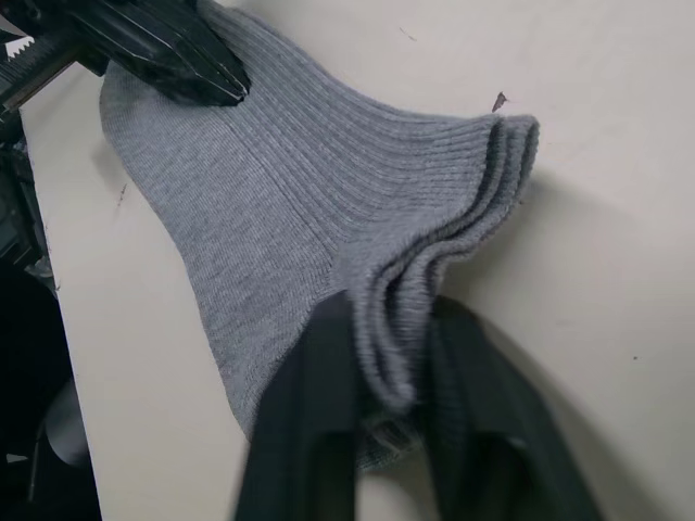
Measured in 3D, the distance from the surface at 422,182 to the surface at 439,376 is 5 cm.
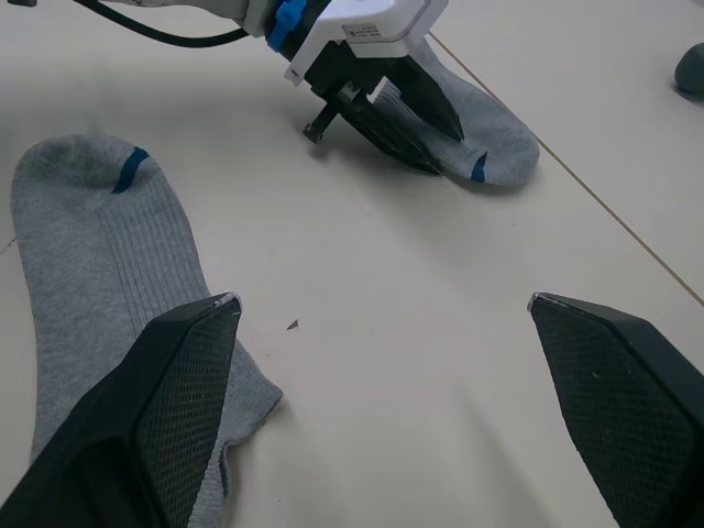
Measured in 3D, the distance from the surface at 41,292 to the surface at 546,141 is 32 cm.
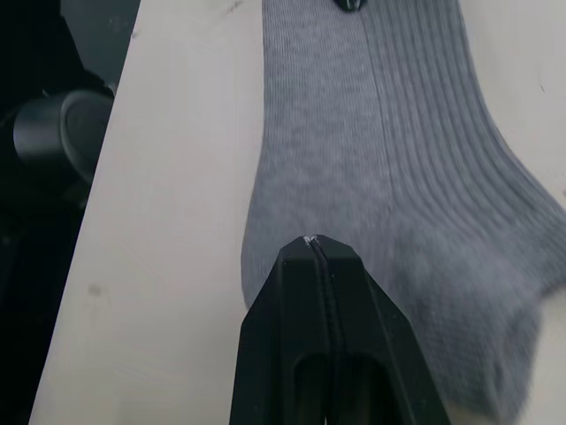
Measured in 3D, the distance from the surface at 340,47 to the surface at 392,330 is 11 cm.
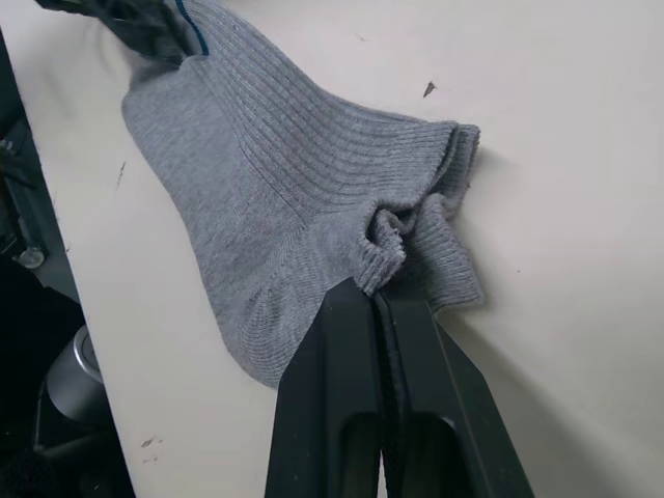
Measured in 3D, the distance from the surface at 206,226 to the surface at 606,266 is 12 cm.
